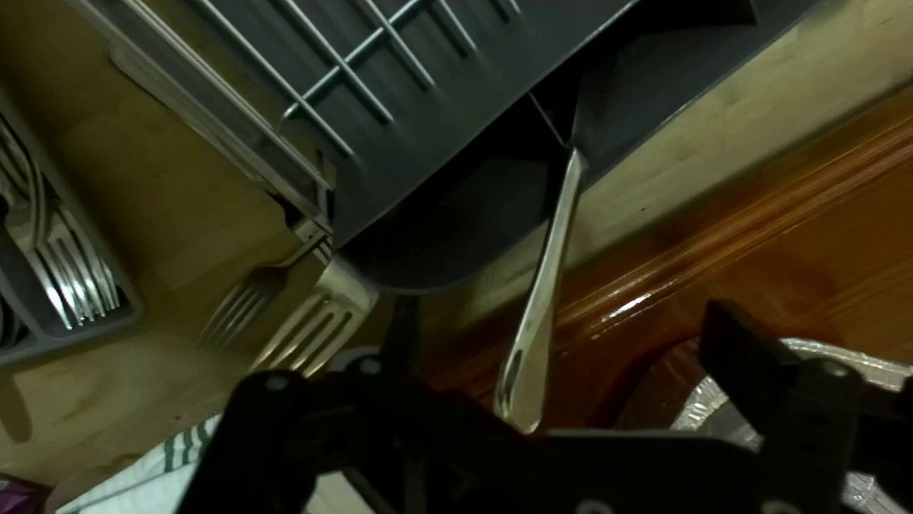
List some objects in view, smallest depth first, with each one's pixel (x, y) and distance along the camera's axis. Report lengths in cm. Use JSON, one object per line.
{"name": "silver fork", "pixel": [341, 300], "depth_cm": 21.2}
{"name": "gray dish rack", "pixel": [418, 134], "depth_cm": 25.3}
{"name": "silver fork", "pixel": [54, 240], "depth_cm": 30.0}
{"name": "gray cutlery tray", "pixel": [23, 291], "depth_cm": 30.5}
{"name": "silver fork", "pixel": [252, 294], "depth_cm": 38.2}

